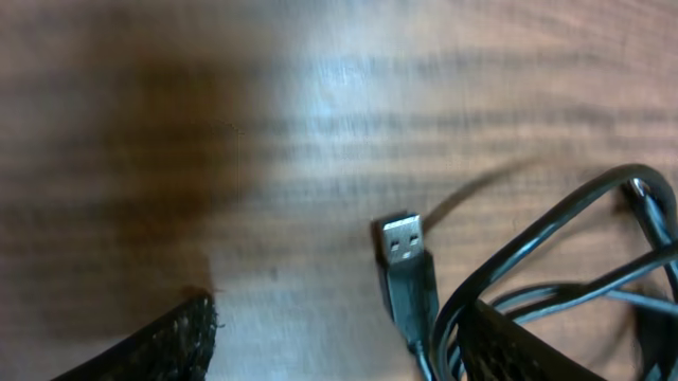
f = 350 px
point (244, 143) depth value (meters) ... 0.093
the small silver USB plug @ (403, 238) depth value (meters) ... 0.109
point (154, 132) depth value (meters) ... 0.087
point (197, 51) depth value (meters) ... 0.086
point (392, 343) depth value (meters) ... 0.119
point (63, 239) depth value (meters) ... 0.087
